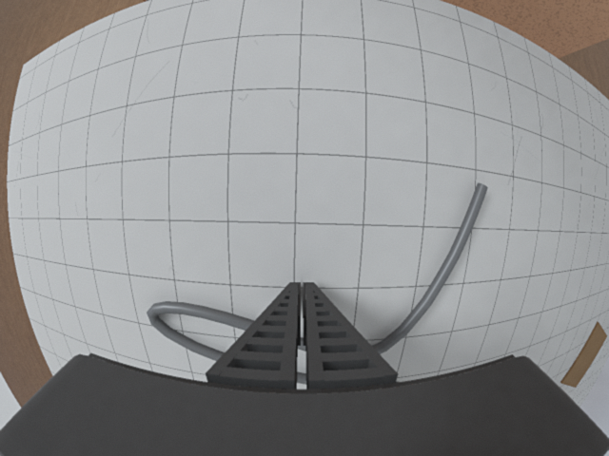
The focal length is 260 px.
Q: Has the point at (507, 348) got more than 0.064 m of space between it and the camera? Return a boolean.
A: true
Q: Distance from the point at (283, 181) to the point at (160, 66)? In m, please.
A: 0.098 m
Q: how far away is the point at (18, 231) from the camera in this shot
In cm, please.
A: 12.0 cm
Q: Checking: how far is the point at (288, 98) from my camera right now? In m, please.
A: 0.111 m
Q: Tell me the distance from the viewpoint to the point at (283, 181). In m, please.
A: 0.118 m
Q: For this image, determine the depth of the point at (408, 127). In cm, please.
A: 11.4 cm
